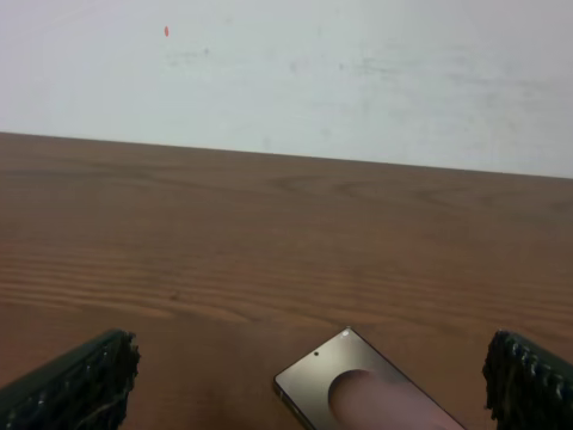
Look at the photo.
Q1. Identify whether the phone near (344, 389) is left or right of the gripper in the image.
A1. right

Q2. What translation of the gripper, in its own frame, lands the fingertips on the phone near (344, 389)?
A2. right by 2.1 cm, then down by 15.4 cm, then forward by 11.6 cm

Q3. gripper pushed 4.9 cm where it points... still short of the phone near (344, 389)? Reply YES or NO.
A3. YES

